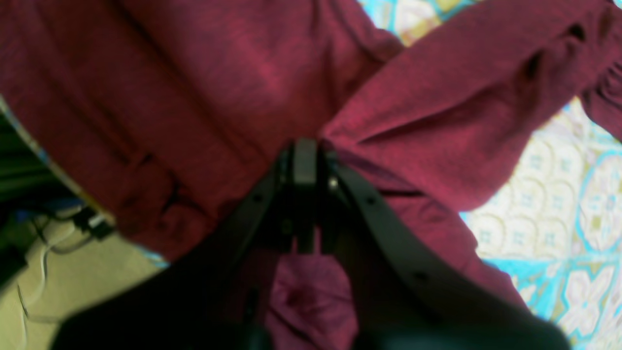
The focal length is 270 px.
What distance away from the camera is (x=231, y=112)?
141mm

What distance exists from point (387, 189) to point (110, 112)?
5.98 inches

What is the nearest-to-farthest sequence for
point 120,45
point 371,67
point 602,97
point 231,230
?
point 231,230
point 120,45
point 371,67
point 602,97

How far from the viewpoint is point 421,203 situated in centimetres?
16.3

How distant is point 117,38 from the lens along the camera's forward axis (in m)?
0.128

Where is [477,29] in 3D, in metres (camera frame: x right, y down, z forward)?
(0.099, -0.087, 0.157)

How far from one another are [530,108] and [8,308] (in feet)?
4.088

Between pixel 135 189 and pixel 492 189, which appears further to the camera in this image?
pixel 492 189

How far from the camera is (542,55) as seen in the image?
0.167 metres

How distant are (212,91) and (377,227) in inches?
4.40

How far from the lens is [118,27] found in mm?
130

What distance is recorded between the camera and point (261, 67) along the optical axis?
5.59 inches

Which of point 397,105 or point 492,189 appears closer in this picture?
point 397,105

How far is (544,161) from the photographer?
198 millimetres

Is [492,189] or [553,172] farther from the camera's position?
[553,172]

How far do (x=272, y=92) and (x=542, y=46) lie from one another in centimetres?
17.1

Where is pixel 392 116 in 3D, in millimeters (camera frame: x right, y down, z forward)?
(46, -33, 149)

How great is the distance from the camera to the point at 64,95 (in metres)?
0.127

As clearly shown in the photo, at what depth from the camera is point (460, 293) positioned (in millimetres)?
53

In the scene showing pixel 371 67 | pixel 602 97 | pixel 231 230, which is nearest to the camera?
pixel 231 230

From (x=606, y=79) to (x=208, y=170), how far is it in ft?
0.936

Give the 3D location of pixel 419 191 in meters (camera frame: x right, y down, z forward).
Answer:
(0.066, 0.010, 0.161)

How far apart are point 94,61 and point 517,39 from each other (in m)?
0.234
